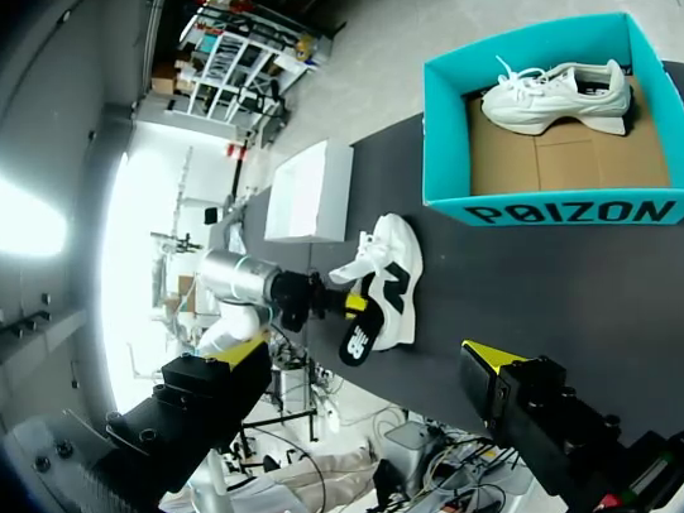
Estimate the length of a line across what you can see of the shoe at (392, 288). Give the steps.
Physical size: about 21.7 cm
Edge pixels: (360, 236), (414, 324)
Apparent size = sqrt((414 - 360)^2 + (324 - 236)^2) = 103 px
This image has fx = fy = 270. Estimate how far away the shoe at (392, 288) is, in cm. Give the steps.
Distance = focal length * physical size / apparent size = 270 * 21.7 / 103 = 56.9 cm
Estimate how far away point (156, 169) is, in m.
3.41
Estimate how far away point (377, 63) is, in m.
2.01
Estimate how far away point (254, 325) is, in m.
0.55
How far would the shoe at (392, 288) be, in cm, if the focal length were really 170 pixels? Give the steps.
Distance = focal length * physical size / apparent size = 170 * 21.7 / 103 = 35.8 cm
